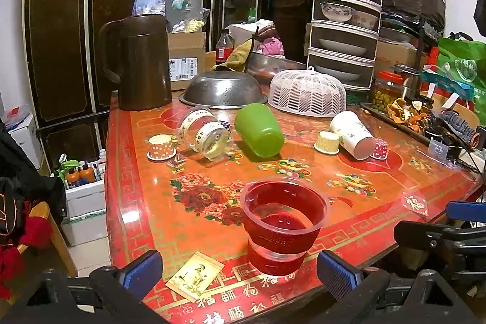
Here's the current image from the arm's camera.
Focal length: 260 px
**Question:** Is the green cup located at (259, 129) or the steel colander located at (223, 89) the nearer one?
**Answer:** green cup

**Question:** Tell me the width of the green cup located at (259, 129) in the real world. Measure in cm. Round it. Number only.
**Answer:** 7

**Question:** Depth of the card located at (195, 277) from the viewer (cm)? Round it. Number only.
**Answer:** 24

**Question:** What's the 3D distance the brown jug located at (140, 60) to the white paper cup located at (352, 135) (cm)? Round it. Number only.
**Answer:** 54

